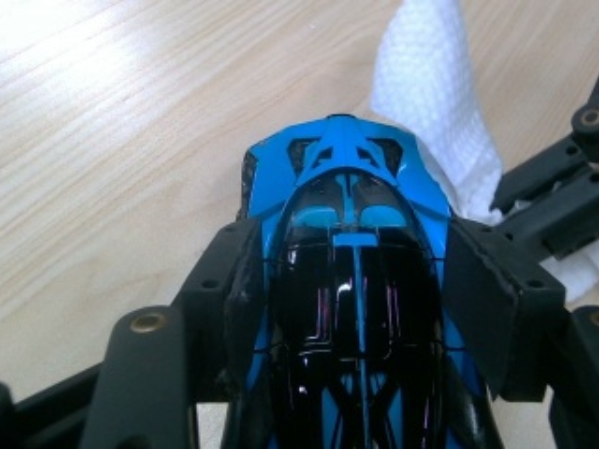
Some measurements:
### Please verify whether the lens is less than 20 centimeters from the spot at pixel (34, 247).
Yes.

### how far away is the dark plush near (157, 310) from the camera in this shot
I can't tell, because I don't see any dark plush.

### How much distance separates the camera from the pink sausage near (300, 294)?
The camera can't see the pink sausage from here.

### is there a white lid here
No.

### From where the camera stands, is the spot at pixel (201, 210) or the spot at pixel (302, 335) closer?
The spot at pixel (302, 335).

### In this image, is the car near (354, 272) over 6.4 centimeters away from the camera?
Yes.

